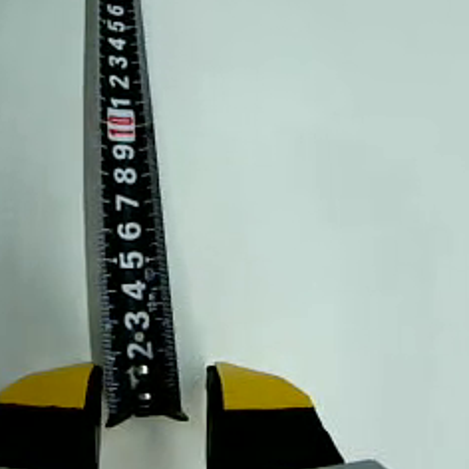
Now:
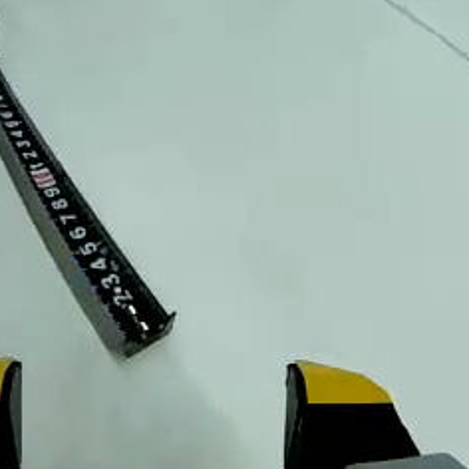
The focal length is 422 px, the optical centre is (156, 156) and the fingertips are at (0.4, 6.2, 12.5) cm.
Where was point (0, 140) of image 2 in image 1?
[95, 43]
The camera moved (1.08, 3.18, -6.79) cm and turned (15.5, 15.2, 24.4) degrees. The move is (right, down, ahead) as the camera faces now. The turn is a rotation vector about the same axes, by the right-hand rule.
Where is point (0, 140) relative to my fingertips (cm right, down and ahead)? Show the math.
In image 1: (95, 43)
Lens distortion: small
Without the rotation = (95, 43) rotated by (-15.5, -15.2, -24.4) degrees = (-41, 214)
Parallax in y = 214 − 140 = 74 px
Pixels from centre = 214 − 156 = 58 px
Depth = (focal length × move down − pixels from centre × move ahead) ÷ parallax = (422 × 3.18 − 58 × (-6.79)) ÷ 74 = (1341.96 − (-393.82)) ÷ 74 = 1735.78 ÷ 74 = 23.5 cm
Right of the camera ≈ -9.0 cm
Down from the camera ≈ -0.9 cm
From the fingertips = (right, down, depth) − fingertips = (-9.0, -0.9, 23.5) − (0.4, 6.2, 12.5) = (-9.4, -7.1, 11.0) cm
Between the fingers? no
